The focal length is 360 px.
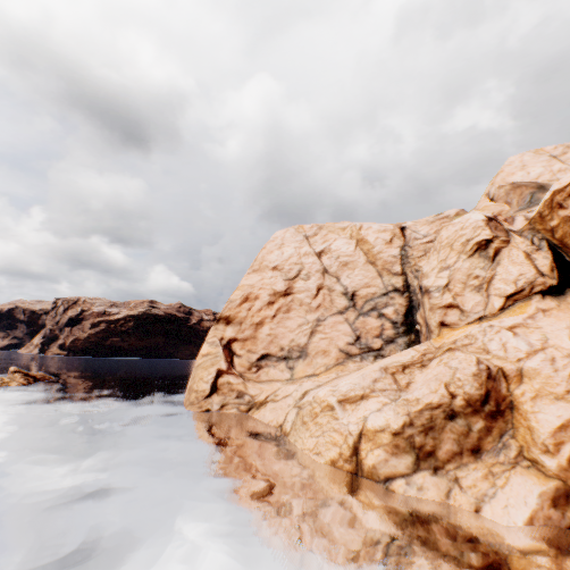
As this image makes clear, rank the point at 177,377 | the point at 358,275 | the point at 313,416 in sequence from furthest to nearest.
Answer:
1. the point at 177,377
2. the point at 358,275
3. the point at 313,416

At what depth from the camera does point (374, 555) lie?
15644 mm

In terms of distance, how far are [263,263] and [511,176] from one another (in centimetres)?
4004

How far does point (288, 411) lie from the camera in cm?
3444

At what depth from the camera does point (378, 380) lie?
29.2m

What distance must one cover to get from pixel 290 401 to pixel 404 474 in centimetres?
1579

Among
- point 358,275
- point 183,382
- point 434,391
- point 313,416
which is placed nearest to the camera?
point 434,391

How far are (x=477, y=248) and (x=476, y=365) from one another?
15.3m

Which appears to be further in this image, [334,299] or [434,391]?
[334,299]

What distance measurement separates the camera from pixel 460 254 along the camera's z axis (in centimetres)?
3865

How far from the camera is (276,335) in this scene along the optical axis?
51.7 m

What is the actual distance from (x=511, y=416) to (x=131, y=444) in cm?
2709

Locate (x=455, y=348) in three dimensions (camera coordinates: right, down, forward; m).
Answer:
(13.58, 5.09, 29.53)

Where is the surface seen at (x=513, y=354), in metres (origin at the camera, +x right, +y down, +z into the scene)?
(16.28, 5.04, 26.59)

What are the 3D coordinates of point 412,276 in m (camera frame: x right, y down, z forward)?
(16.72, -1.02, 48.57)

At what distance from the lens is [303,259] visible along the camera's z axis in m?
58.0

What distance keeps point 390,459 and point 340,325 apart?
2705 cm

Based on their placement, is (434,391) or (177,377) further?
(177,377)

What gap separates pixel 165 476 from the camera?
22225mm

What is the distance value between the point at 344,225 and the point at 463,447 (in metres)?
42.1

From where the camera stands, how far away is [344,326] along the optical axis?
4995cm

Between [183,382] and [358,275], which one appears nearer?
[358,275]

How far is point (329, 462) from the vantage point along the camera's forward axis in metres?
25.8
